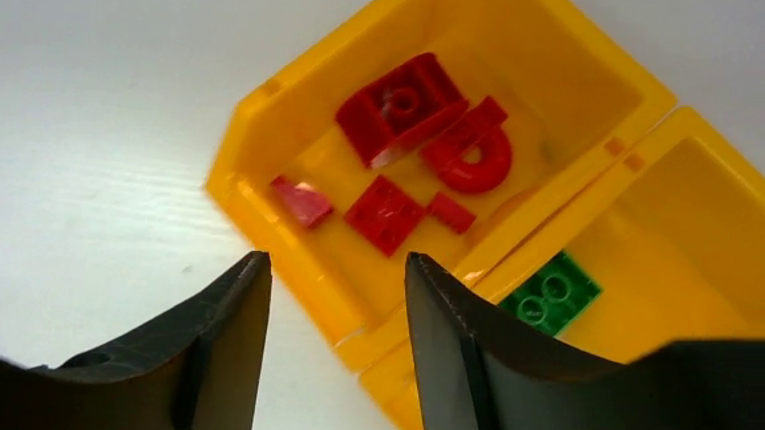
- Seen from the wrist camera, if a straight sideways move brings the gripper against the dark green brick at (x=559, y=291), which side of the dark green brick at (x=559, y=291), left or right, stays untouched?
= right
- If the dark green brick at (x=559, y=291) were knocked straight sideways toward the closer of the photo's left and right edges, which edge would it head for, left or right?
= right
